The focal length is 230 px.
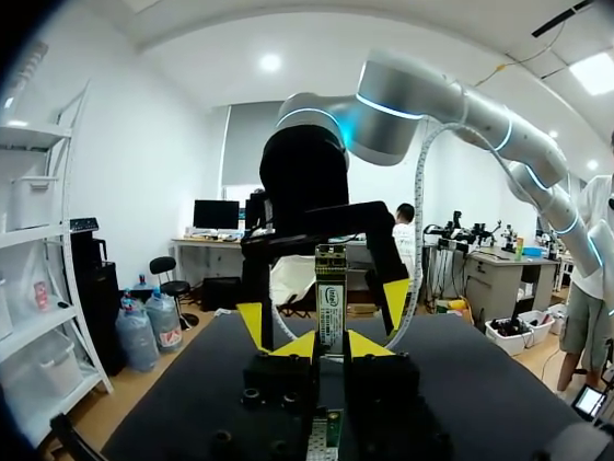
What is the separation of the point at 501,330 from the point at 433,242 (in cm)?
127.7

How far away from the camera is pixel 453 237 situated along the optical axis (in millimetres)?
1804

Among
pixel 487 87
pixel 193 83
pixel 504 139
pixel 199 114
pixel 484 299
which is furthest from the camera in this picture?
pixel 199 114

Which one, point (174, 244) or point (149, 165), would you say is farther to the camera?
point (174, 244)

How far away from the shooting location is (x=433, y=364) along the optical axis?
33.2 cm

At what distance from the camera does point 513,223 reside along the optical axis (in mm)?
2133

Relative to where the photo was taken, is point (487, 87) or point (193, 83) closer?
point (487, 87)

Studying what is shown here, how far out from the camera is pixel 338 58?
5.977ft

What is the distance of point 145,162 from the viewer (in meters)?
1.81

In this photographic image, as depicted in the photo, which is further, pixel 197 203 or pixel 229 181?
pixel 229 181

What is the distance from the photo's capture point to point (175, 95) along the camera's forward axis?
2053 millimetres

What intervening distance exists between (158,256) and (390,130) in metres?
2.54

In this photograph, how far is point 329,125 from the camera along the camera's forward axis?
0.859ft

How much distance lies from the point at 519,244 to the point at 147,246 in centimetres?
346.9

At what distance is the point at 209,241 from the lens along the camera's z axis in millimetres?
2359

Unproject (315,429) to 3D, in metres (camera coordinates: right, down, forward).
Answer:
(0.002, 0.127, 0.107)

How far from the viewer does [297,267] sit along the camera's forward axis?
194.3 centimetres

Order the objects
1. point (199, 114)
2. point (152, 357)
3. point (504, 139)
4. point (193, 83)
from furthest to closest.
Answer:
point (199, 114) > point (193, 83) > point (152, 357) > point (504, 139)

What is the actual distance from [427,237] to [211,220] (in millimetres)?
2588

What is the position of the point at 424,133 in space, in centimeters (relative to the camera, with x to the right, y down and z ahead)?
(157.4, -138.5, 268.9)

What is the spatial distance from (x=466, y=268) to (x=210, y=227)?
113.26 inches

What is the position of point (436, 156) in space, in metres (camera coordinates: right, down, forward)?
(1.750, -1.067, 2.710)

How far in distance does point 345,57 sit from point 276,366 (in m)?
2.49
